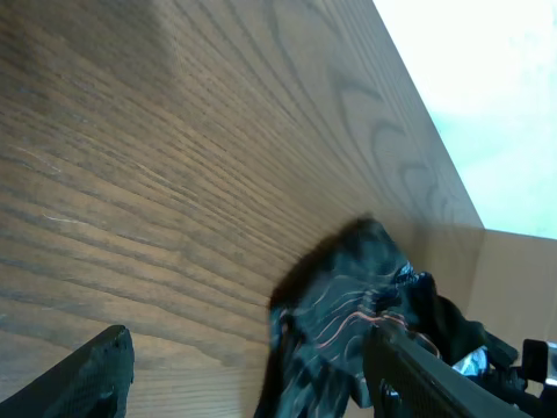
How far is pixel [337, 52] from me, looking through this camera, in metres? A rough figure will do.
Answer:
Around 0.33 metres
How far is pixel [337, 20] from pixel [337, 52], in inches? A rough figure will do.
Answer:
Around 1 inch
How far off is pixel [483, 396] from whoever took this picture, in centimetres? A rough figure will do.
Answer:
Around 6 centimetres
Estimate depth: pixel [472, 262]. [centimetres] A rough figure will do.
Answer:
Around 99 centimetres
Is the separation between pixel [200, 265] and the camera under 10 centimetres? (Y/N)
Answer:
N
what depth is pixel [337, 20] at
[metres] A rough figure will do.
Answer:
Around 0.32 metres
